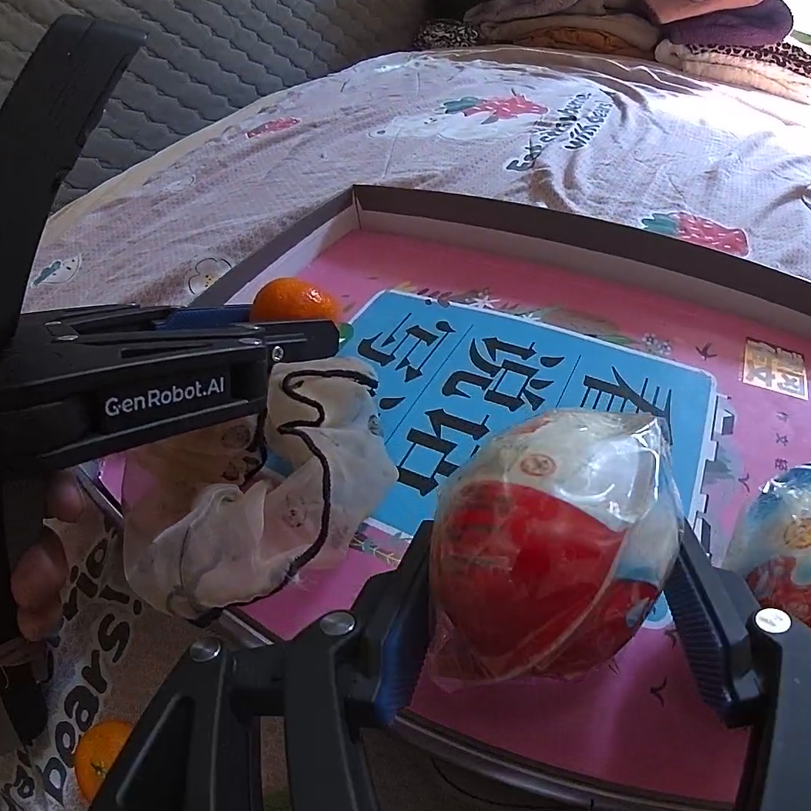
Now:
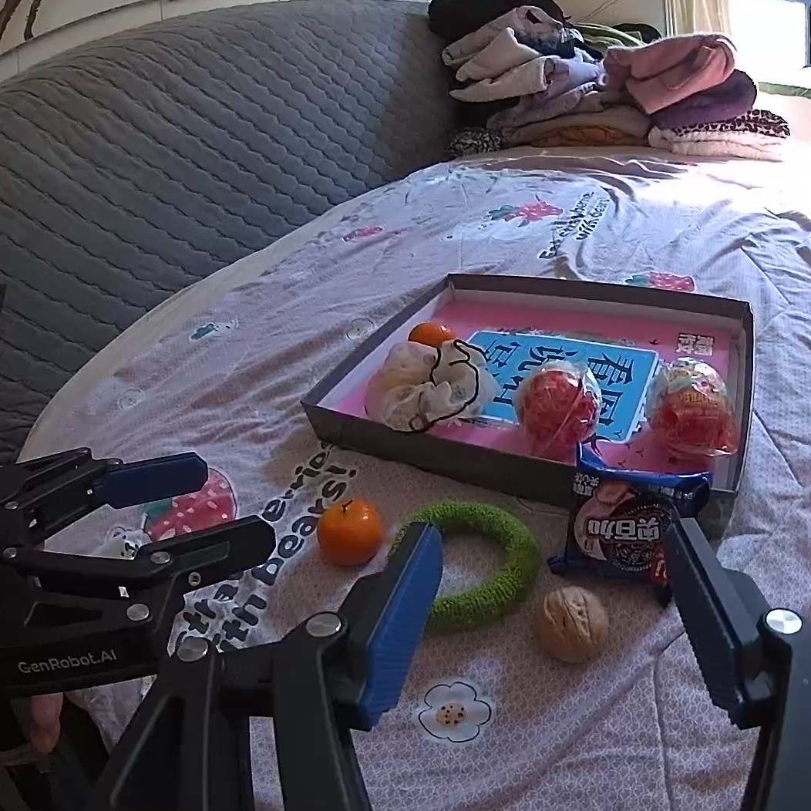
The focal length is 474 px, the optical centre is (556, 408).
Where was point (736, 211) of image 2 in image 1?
[784, 149]
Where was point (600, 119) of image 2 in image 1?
[601, 23]
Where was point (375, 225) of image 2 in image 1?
[293, 117]
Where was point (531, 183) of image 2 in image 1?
[507, 76]
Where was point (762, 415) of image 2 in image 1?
out of view
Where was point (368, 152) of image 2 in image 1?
[316, 36]
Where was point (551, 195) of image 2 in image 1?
[533, 91]
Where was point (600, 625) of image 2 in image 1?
out of view
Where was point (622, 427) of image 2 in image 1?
hidden
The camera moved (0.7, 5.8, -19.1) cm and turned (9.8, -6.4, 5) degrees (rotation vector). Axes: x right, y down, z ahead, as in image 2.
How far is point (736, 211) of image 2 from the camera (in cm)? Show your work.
Same point in image 1: (784, 149)
Lens distortion: too large to triangulate
Estimated depth ≈ 62.7 cm
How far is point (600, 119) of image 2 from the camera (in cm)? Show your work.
Same point in image 1: (601, 23)
Lens distortion: too large to triangulate
Estimated depth ≈ 114.8 cm
